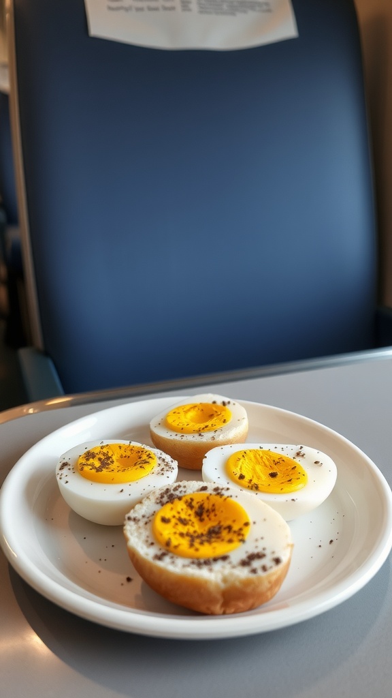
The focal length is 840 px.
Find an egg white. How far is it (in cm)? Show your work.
Pixel: (227, 564)
Edge pixels: (124, 526), (291, 547)
Size in pixels = sqrt((291 - 124)^2 + (547 - 526)^2) = 168 px
Physical size: about 6.2 cm
Distance = focal length * physical size / size in pixels = 840 * 6.2 / 168 = 31.0 cm
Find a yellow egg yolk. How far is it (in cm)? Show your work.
Pixel: (201, 525)
Edge pixels: (152, 527), (250, 523)
Size in pixels = sqrt((250 - 152)^2 + (527 - 523)^2) = 98 px
Physical size: about 3.7 cm
Distance = focal length * physical size / size in pixels = 840 * 3.7 / 98 = 31.7 cm
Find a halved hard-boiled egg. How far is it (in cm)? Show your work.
Pixel: (208, 547)
Edge pixels: (124, 525), (288, 566)
Size in pixels = sqrt((288 - 124)^2 + (566 - 525)^2) = 169 px
Physical size: about 6.1 cm
Distance = focal length * physical size / size in pixels = 840 * 6.1 / 169 = 30.3 cm
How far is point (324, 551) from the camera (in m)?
0.330
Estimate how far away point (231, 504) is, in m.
0.324
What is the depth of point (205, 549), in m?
0.301
